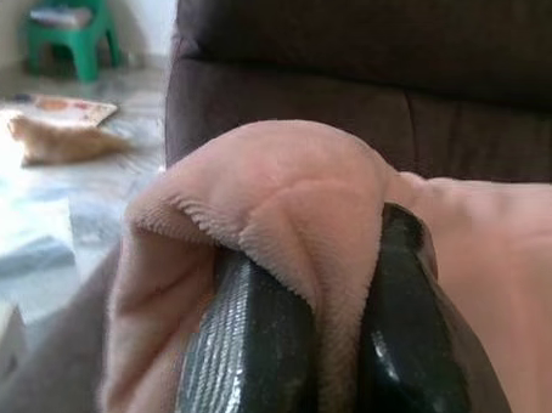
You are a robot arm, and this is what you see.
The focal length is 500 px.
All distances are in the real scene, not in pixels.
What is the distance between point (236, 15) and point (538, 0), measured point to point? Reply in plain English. Around 29.4 cm, point to point.
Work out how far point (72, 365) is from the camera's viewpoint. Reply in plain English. Depth: 38.9 cm.
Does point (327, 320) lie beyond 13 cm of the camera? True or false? false
